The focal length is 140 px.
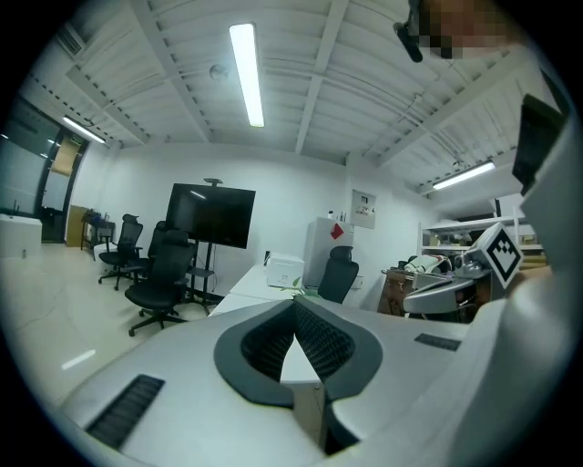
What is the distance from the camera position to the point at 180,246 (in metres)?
1.237

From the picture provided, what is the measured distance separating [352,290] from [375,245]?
787 millimetres

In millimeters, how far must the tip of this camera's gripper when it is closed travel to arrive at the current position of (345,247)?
1258

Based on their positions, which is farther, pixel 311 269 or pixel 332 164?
pixel 332 164

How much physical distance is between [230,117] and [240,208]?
146.1 centimetres

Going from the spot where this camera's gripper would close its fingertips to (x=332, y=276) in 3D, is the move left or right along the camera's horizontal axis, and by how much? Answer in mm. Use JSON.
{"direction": "right", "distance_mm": 392}

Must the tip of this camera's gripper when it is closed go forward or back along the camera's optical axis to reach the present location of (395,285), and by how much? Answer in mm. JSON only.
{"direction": "forward", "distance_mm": 557}

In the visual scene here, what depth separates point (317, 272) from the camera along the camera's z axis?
149.4 centimetres

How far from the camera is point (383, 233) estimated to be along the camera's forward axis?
2.007 metres

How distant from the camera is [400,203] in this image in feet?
7.098

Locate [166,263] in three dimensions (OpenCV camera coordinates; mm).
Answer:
(-1323, 344, 1116)

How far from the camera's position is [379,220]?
2003mm

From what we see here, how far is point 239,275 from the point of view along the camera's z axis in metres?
1.884

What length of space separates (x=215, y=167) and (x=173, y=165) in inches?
34.36

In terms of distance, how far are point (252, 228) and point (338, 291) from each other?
1413 mm

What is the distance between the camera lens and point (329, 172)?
211.4cm

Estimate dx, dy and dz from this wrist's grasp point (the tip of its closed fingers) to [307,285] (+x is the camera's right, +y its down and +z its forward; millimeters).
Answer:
(168, 565, 1370)

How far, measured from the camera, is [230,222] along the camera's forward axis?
1436 mm

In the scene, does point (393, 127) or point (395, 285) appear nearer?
point (395, 285)

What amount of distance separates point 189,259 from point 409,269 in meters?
2.171

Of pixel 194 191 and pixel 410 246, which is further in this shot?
pixel 410 246

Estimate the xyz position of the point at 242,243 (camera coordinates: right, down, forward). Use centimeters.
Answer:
(-53.6, 14.6, 143.4)

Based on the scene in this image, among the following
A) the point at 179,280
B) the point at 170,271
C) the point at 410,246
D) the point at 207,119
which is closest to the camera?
the point at 179,280

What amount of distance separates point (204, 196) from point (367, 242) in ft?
7.633

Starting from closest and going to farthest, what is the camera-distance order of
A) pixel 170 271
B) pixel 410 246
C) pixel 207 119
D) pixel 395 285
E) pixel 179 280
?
pixel 395 285 → pixel 179 280 → pixel 170 271 → pixel 207 119 → pixel 410 246

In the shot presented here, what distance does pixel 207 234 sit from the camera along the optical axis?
139.9 cm

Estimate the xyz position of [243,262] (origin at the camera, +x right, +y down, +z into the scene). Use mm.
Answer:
(-705, 463, 1906)
